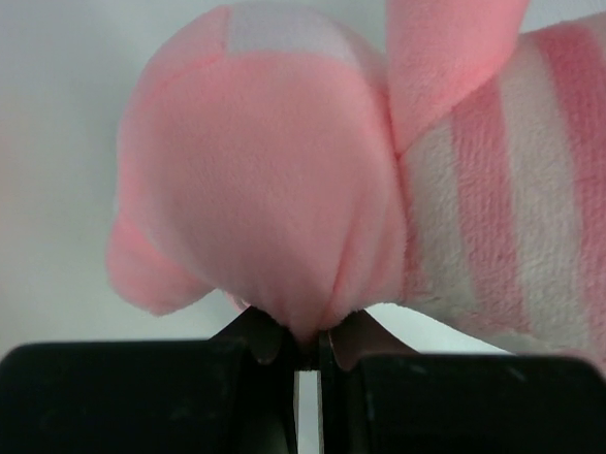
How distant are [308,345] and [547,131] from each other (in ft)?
0.205

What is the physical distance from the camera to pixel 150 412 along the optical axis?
31 mm

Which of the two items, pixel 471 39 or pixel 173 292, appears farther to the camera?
pixel 173 292

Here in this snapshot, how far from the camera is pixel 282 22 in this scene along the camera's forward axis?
0.077 m

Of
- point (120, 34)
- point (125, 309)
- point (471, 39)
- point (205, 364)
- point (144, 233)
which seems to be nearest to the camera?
point (205, 364)

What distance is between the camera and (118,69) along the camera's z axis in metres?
0.308

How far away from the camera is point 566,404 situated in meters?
0.030

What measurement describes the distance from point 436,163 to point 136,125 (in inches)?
2.30

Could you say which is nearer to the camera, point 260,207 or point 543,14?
point 260,207

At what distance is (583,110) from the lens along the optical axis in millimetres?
66

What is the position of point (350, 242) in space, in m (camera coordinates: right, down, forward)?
(0.009, 0.003, 0.074)

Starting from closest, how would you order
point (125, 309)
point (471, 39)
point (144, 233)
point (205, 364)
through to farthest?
1. point (205, 364)
2. point (471, 39)
3. point (144, 233)
4. point (125, 309)

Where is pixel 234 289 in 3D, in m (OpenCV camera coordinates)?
(-0.014, 0.013, 0.083)

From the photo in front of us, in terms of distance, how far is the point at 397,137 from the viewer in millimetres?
75

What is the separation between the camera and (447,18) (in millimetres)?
66

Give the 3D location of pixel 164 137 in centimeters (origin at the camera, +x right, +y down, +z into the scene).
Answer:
(-2.6, -1.7, 7.6)

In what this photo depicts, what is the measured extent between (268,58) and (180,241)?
40 mm

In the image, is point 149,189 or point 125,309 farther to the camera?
point 125,309

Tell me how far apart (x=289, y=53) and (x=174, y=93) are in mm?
22

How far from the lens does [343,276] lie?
0.076 metres

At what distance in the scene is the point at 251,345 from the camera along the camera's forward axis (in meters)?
0.075

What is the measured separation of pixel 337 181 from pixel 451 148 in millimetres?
21
